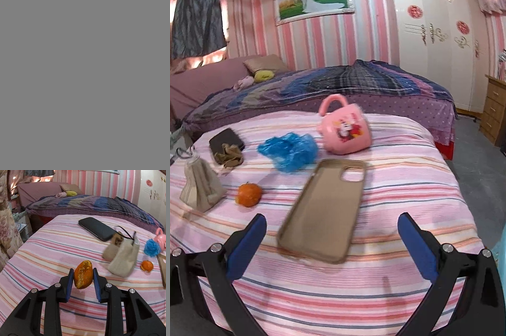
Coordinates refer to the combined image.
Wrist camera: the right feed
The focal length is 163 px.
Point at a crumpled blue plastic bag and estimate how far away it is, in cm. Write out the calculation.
Position in the image: (290, 150)
Opposite edges: (269, 158), (317, 145)
Size in pixels = √((317 − 269)² + (158 − 145)²) = 50 px
True size ≈ 7.5 cm
Distance from the camera = focal length × true size ÷ size in pixels = 163 × 7.5 ÷ 50 = 24.4 cm
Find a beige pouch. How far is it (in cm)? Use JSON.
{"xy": [200, 183], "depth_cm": 18.2}
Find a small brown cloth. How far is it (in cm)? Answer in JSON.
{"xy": [228, 157], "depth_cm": 27.0}
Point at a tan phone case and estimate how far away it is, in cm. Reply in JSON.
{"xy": [325, 211], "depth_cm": 18.3}
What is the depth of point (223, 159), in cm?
27.0
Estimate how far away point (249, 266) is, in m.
0.132
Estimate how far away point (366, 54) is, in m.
2.109
